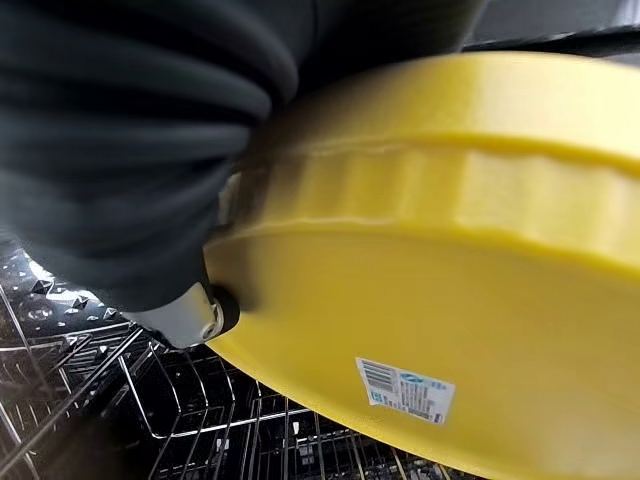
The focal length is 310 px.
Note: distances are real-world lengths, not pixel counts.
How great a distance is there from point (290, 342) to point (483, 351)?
0.081 m

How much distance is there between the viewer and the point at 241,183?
0.077m

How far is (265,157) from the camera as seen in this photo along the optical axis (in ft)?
0.244

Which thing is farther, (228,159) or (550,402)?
(550,402)

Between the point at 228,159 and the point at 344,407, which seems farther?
the point at 344,407

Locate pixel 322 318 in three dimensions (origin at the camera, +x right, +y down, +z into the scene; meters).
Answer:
(0.007, 0.024, 0.120)

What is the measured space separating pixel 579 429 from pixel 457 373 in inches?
2.14

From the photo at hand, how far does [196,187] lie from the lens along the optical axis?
0.062m

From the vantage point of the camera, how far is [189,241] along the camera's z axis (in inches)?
2.71

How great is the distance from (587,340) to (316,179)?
0.084m

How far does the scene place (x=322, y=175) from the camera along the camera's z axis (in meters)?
0.068

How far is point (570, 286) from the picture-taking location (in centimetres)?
7.1

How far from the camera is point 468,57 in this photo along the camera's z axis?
0.061m

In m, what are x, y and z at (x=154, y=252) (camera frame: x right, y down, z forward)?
(-0.030, -0.001, 0.064)

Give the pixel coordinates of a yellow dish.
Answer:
(439, 300)

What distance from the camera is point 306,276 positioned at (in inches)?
3.95

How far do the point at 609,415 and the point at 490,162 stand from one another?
0.108 meters

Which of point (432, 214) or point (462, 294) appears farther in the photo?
point (462, 294)
